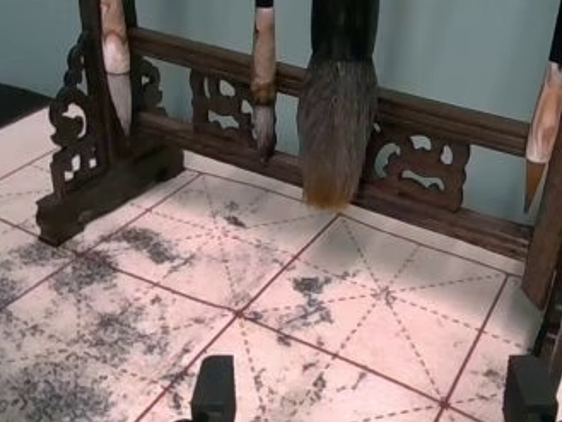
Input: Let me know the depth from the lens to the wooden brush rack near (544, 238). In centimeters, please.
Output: It's about 25.4 cm away.
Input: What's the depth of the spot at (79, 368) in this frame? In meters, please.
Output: 0.290 m from the camera.
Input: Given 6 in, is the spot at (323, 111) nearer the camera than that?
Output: no
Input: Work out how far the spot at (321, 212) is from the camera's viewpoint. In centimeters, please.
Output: Approximately 38.4 cm.
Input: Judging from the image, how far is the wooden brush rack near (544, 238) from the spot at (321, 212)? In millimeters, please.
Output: It comes to 152 mm.
